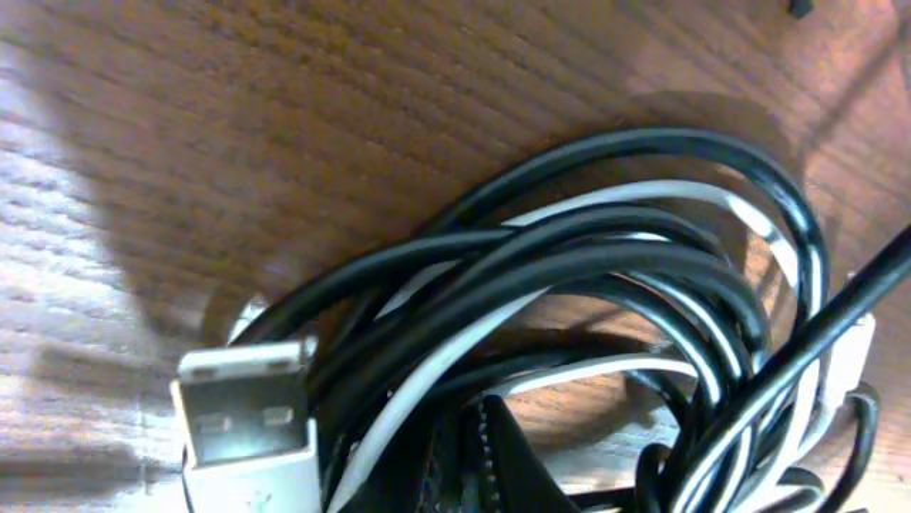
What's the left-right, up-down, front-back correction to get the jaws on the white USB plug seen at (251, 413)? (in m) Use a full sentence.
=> I can touch the white USB plug seen at (251, 413) with my fingertips by moving 0.022 meters to the left, 0.034 meters up and 0.033 meters back.
